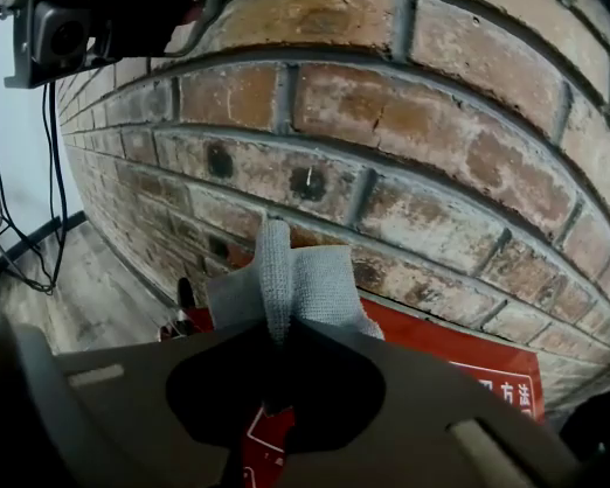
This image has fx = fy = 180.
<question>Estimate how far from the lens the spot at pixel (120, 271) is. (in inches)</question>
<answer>24.5 inches</answer>
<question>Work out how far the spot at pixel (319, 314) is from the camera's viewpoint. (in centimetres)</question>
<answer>10.5 centimetres</answer>
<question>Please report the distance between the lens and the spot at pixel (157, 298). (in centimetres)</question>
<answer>58.6 centimetres</answer>
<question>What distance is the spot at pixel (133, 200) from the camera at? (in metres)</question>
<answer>0.255 metres</answer>
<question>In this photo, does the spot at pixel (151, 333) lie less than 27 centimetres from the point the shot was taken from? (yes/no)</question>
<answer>no</answer>
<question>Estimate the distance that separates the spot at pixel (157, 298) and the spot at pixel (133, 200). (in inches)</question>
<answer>21.3 inches</answer>
